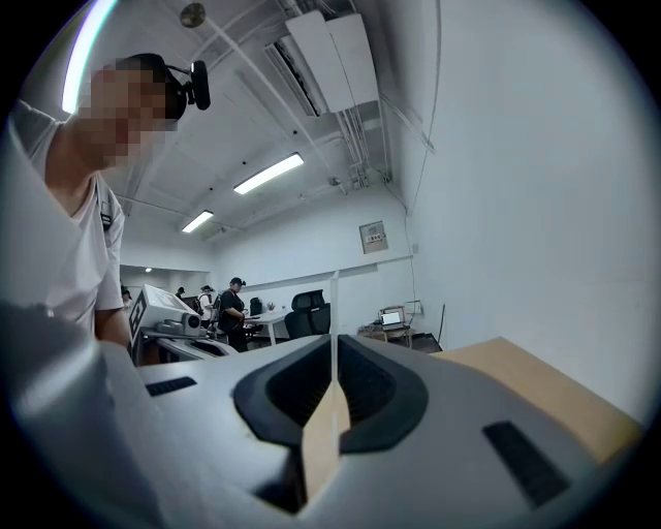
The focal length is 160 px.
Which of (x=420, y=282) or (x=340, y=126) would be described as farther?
(x=420, y=282)

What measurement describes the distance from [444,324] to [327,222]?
101.67 inches

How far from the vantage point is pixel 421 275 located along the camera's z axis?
2.37 metres

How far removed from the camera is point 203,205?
2844 millimetres

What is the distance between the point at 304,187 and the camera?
289.0 cm

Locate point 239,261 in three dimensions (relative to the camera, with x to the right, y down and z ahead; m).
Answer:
(-2.648, 0.007, 3.936)

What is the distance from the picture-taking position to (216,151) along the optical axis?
1.77m

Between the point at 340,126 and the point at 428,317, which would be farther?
the point at 428,317

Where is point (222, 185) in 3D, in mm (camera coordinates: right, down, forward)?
(-2195, -1494, 2496)

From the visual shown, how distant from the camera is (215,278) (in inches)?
172.04

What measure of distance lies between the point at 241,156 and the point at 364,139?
192.0 cm

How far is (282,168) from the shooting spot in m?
1.81

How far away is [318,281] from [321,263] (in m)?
0.37

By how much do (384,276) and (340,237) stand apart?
1.10 m

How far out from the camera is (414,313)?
2.37 meters

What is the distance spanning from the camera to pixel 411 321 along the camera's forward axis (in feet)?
7.85

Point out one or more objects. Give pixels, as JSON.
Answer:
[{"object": "card", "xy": [333, 310]}]

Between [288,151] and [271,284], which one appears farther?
[271,284]
